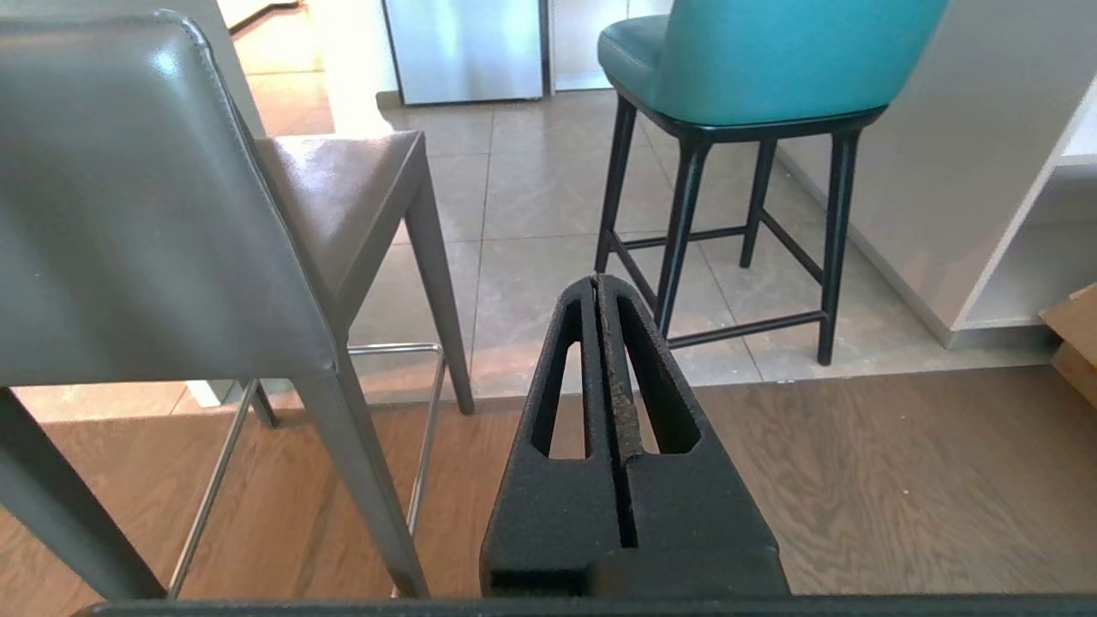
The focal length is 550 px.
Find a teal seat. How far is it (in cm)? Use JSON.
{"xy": [729, 62], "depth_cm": 71.1}
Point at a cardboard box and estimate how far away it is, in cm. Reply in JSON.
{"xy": [1072, 318], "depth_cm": 101.3}
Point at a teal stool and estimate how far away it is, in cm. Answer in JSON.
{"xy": [764, 71], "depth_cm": 72.0}
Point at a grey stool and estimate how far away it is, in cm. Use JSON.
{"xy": [195, 236], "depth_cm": 35.7}
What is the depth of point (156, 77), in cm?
29.3
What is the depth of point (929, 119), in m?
1.11
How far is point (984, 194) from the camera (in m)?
0.99
